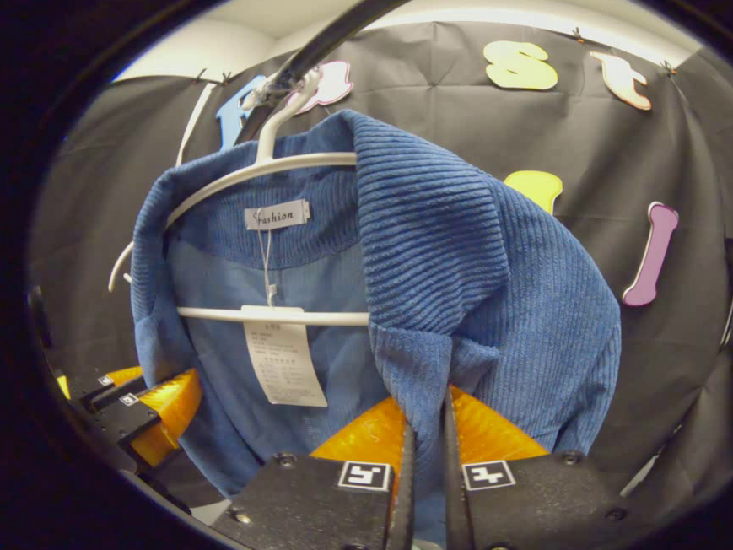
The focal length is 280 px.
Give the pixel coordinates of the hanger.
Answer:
(263,167)

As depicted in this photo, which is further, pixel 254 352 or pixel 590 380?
pixel 254 352

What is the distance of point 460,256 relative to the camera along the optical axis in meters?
0.106

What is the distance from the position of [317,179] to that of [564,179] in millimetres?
576

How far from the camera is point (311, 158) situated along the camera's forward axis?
0.437 feet

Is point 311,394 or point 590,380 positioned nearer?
point 590,380

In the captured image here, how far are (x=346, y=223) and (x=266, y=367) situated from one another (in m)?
0.133

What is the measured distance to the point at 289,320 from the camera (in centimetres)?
16.6

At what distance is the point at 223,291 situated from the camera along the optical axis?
19.2cm

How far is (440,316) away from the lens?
108 mm

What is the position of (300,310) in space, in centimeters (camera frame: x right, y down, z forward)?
(-4.4, 2.5, 17.3)

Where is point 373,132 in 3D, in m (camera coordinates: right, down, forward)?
(-0.001, -0.066, 0.098)

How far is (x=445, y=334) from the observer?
11.3 centimetres

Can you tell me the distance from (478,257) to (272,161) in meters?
0.132

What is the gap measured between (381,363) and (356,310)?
55mm

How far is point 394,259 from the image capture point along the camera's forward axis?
0.326ft

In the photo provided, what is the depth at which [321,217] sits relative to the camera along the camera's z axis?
6.06 inches

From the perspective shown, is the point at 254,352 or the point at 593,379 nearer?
the point at 593,379
